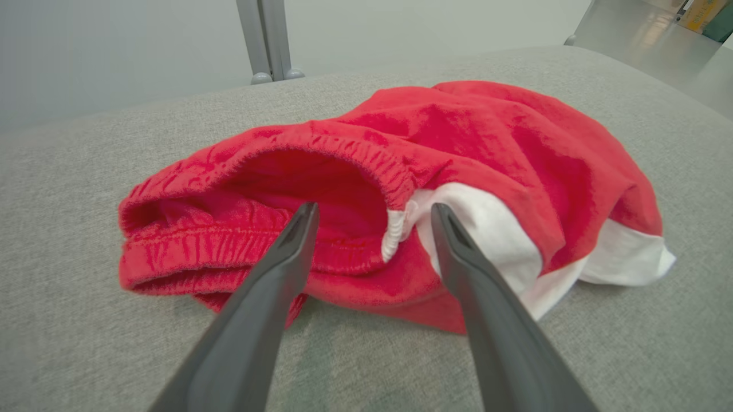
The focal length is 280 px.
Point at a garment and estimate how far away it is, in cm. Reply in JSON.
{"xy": [487, 149], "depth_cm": 14.0}
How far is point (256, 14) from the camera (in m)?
0.466
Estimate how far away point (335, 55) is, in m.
0.579
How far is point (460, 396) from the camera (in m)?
0.115
